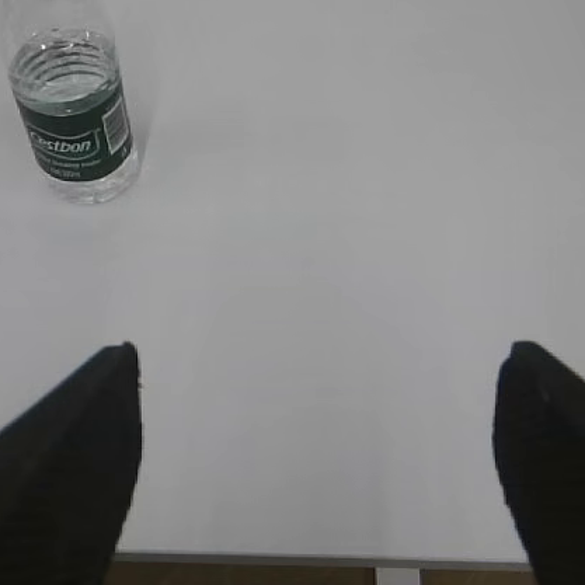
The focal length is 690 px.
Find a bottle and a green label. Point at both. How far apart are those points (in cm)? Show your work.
Bottle: at (56, 38), depth ≈ 35.2 cm
Green label: at (82, 146), depth ≈ 39.0 cm
Difference in the image plane ≈ 5.1 cm
Depth difference = 39.0 − 35.2 = 3.8 cm
Straight-line distance = √(difference in the image plane² + depth difference²) = √(5.1² + 3.8²) = 6.4 cm
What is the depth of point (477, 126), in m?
0.509
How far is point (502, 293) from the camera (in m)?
0.417
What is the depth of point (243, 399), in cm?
36.3
